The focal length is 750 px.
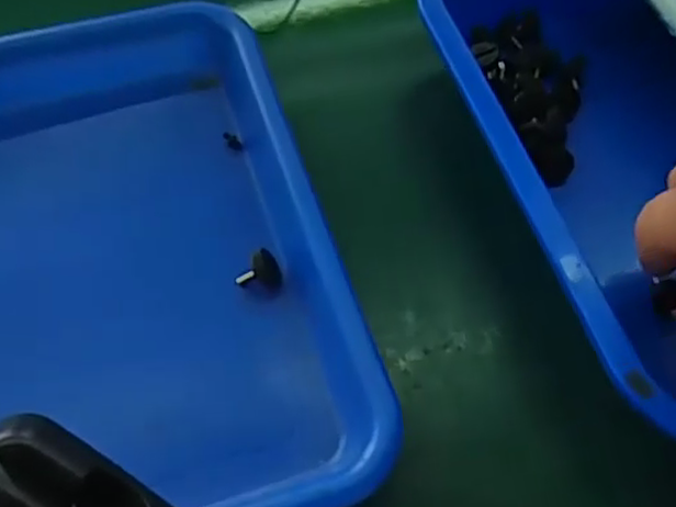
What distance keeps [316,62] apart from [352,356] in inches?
11.70

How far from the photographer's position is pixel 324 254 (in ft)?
1.00

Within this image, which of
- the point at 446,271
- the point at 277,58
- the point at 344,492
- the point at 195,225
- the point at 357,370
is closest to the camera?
the point at 344,492

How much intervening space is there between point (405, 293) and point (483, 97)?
4.56 inches

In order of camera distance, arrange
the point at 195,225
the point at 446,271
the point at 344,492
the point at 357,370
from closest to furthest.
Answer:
1. the point at 344,492
2. the point at 357,370
3. the point at 195,225
4. the point at 446,271

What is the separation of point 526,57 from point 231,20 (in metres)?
0.15

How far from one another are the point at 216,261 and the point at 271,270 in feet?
0.14

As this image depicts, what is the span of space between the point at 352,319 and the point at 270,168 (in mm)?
88

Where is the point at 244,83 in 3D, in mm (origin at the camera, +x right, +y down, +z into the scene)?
(-44, -79, 353)

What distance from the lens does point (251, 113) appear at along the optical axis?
0.35 metres

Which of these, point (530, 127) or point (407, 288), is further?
point (407, 288)

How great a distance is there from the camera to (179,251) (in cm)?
35.2

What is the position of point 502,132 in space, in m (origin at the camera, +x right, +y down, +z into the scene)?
(0.068, -0.050, 0.312)

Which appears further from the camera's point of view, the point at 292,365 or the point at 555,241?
the point at 292,365

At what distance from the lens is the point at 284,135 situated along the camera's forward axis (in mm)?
334

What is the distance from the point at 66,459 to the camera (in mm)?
177

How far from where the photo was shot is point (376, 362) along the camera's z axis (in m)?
0.28

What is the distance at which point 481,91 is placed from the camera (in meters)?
0.32

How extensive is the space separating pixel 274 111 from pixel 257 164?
0.03 m

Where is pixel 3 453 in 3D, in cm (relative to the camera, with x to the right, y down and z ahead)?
(-7.6, 4.6, 17.3)

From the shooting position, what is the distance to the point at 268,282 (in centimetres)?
31.4

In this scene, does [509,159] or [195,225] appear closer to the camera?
[509,159]

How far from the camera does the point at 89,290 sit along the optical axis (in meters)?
0.36
